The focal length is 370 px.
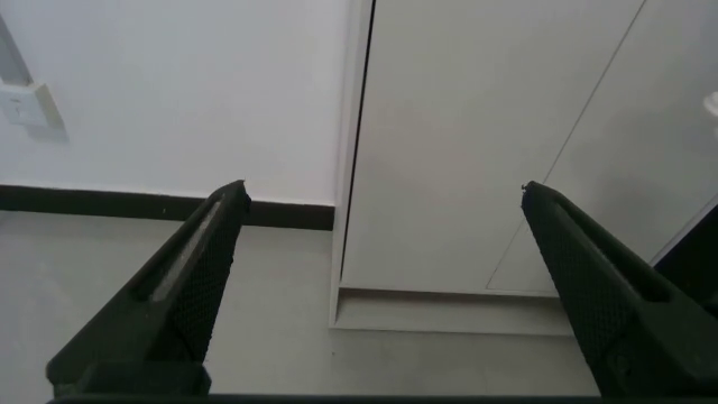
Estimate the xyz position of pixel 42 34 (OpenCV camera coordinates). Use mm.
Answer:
(-547, -302, 633)

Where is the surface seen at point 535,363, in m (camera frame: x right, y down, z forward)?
(0.372, 0.321, 0.734)

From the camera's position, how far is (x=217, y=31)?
0.643m

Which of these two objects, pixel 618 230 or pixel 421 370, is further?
pixel 421 370

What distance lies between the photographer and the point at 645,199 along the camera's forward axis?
534mm

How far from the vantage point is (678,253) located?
58.6cm

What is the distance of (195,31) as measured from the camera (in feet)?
2.105

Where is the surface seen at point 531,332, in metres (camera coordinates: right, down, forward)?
(0.380, 0.271, 0.770)

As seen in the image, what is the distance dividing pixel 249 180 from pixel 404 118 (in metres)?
0.480

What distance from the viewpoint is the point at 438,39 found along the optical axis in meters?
0.379

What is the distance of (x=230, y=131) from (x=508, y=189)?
0.552 metres

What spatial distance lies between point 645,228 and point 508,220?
0.238 metres

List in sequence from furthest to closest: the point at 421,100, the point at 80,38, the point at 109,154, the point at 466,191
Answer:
the point at 109,154 → the point at 80,38 → the point at 466,191 → the point at 421,100

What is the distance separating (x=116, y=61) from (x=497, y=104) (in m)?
0.669

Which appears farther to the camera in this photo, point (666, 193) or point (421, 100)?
point (666, 193)

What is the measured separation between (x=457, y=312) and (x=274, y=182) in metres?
0.498

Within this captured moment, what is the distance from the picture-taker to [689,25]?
384 mm

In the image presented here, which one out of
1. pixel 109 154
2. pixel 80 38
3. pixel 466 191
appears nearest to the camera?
pixel 466 191

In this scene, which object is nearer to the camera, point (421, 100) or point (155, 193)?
point (421, 100)

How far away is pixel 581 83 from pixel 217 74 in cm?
60.0

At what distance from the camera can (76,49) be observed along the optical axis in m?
0.651

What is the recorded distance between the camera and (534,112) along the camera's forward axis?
44.0 centimetres

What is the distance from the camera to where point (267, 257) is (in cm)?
83.9
